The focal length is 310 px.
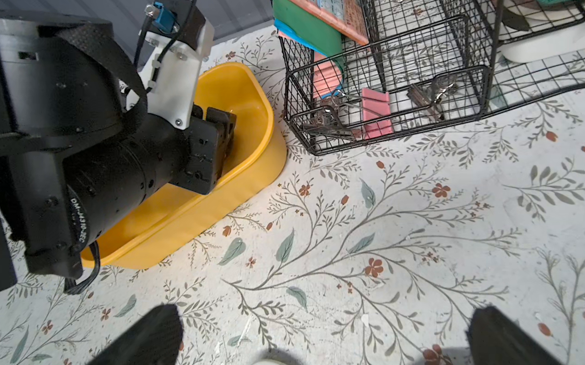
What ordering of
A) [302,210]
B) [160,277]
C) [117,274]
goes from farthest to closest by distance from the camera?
[117,274] → [160,277] → [302,210]

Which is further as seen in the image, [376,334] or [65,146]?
[376,334]

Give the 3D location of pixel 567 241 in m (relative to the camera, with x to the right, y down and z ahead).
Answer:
(0.213, 0.043, 0.222)

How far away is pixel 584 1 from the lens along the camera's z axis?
0.658 ft

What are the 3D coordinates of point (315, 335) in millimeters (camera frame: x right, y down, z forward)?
(22, 120, 279)

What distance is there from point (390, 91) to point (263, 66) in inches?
8.68

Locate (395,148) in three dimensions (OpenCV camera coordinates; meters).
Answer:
(0.111, -0.034, 0.318)

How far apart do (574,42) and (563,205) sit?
0.457ft

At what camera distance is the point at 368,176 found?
12.55 inches

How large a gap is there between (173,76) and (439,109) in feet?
0.85

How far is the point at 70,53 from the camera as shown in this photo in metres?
0.16

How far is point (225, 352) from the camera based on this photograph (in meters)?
0.31

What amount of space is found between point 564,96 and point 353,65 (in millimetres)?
232

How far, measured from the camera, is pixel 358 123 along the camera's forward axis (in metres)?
0.31

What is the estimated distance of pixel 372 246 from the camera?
28.7 cm

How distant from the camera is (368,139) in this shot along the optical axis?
32.8 cm

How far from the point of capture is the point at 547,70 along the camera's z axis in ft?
0.91

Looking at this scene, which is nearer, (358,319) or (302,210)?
(358,319)

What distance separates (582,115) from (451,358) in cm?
23.0

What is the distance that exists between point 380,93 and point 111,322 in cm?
37.8

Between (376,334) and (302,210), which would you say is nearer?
(376,334)

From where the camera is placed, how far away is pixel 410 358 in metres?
0.24

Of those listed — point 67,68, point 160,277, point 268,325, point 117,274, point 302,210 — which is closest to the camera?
point 67,68
